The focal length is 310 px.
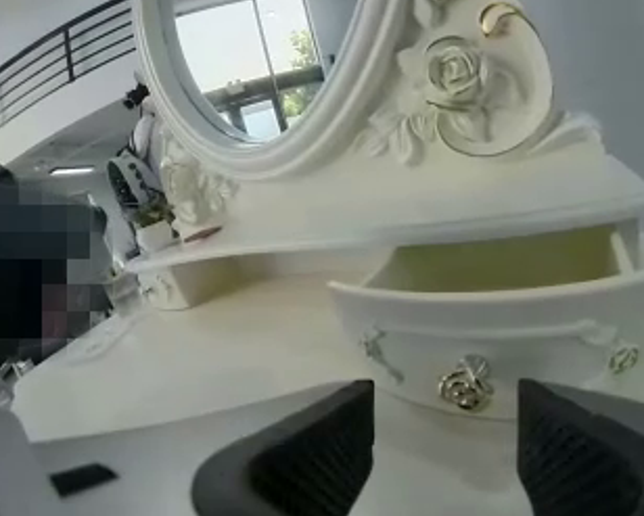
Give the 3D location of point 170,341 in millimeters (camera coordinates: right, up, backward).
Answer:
(-203, -108, -430)

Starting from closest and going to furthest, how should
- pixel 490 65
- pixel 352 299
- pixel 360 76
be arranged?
pixel 352 299 < pixel 490 65 < pixel 360 76

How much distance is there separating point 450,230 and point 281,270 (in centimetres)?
35.6

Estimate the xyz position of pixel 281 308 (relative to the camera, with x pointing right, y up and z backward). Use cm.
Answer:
(-4.9, -5.9, -39.4)

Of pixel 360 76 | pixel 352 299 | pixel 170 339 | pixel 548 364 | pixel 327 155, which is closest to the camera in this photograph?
pixel 548 364

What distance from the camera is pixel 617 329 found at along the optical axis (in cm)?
8.2

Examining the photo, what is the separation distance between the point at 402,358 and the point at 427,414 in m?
0.037

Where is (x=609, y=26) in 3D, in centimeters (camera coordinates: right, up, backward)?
(38.6, 34.9, -25.7)

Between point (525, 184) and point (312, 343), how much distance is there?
0.228 m

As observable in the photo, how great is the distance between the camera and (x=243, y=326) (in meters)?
0.387

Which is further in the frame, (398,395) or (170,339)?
(170,339)

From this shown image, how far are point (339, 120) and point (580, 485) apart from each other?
0.338 metres

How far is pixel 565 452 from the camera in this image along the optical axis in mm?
56

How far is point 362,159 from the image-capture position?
1.100 ft

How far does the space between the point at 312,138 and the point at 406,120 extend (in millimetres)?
112

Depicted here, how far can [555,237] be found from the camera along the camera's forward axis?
0.147m

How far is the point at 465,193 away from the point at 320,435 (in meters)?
0.228

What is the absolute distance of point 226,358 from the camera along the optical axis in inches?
13.03

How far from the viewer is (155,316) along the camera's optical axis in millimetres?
545

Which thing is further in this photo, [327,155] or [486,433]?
[327,155]

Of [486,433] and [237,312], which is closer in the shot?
[486,433]

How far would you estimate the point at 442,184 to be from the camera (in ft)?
0.918

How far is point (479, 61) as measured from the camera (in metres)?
0.206
